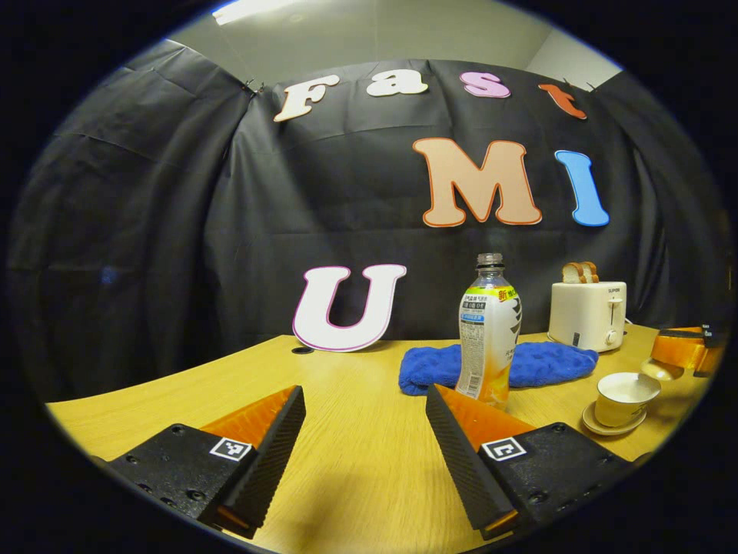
(1) Can you tell if pixel x=411, y=272 is closer to the camera than pixel x=309, y=408?
Solution: No
(2) Please give distance of the wooden table near x=353, y=431 from pixel x=191, y=343. Answer in cm. Round it. Write numbers in words.
Solution: Seventy-three centimetres
(3) Estimate depth: pixel x=191, y=343. Answer in cm. Round it. Write numbers in words.
Solution: Sixty-six centimetres
(4) Can you estimate how far pixel x=541, y=368 is from pixel x=309, y=408, in cm? Round it. Write numbers in words.
Solution: Thirty-seven centimetres
